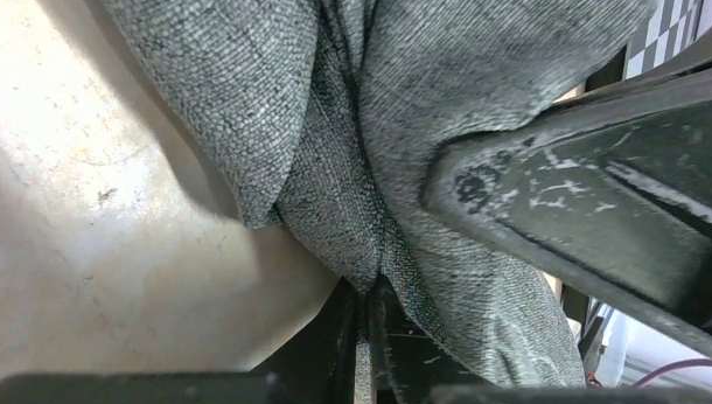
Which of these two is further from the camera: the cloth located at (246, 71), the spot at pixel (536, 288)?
The spot at pixel (536, 288) is further away.
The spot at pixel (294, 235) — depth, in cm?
Estimated at 12.3 centimeters.
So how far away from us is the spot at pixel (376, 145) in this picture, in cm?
It's 10.1 centimeters away.
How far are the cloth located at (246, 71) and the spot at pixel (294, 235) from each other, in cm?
Somewhere around 5.3 centimeters.
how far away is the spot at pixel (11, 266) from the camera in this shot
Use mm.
Estimated at 79 millimeters.
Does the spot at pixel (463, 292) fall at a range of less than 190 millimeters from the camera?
yes
